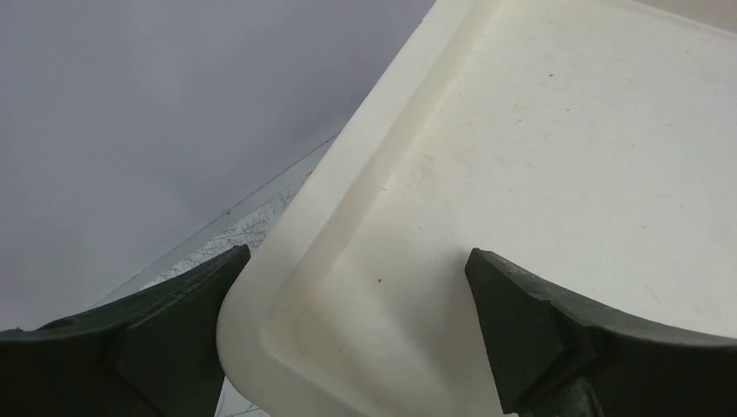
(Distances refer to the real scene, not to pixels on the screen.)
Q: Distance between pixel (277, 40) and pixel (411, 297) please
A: Just about 10 in.
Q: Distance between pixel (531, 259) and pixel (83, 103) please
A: Just about 11 in.
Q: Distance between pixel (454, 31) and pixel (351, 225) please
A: Just about 4 in.
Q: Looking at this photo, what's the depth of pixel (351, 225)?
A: That's 5 in.
